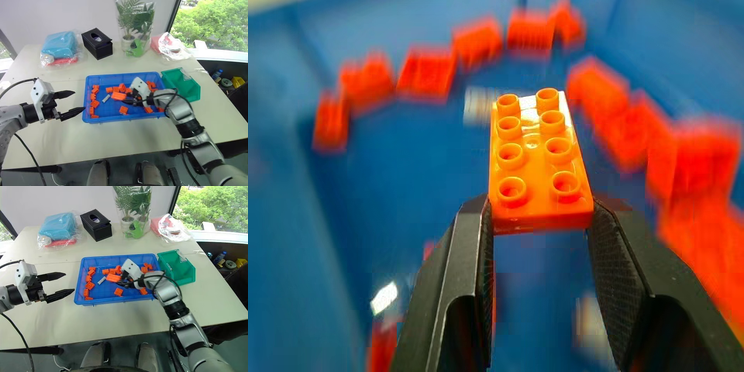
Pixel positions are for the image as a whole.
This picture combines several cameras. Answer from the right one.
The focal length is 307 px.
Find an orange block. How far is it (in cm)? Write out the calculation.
Position in the image: (536, 159)
Edges: (490, 164), (581, 156)
Size in pixels = √((581 − 490)² + (164 − 156)²) = 91 px
Physical size ≈ 3.0 cm
Distance = focal length × physical size ÷ size in pixels = 307 × 3.0 ÷ 91 = 10.1 cm
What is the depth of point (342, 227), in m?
0.149
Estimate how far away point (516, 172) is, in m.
0.098
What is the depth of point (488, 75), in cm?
20.4
